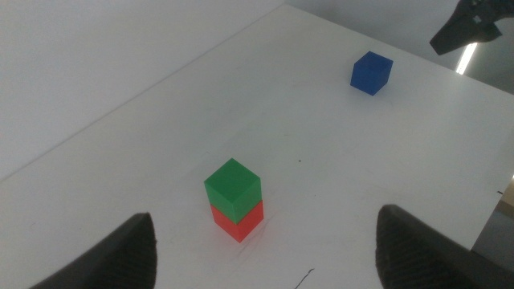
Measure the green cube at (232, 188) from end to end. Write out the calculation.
Real size: about 6.9 cm
Endpoints: (216, 172), (252, 208)
Apparent size = sqrt((252 - 216)^2 + (208 - 172)^2) = 51 px
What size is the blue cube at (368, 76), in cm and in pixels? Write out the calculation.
Real size: about 7.0 cm
Endpoints: (363, 90), (378, 54)
Apparent size = sqrt((378 - 363)^2 + (90 - 54)^2) = 39 px
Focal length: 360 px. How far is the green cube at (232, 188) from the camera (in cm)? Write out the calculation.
Distance = focal length * real size / apparent size = 360 * 6.9 / 51 = 48.7 cm
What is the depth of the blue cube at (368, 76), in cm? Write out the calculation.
Distance = focal length * real size / apparent size = 360 * 7.0 / 39 = 64.6 cm
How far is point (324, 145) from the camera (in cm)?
62.5
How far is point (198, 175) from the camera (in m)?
0.622
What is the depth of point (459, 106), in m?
0.657
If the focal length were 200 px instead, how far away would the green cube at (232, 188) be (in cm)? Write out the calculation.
Distance = focal length * real size / apparent size = 200 * 6.9 / 51 = 27.1 cm
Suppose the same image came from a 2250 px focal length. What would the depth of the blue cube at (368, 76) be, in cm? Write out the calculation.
Distance = focal length * real size / apparent size = 2250 * 7.0 / 39 = 403.8 cm
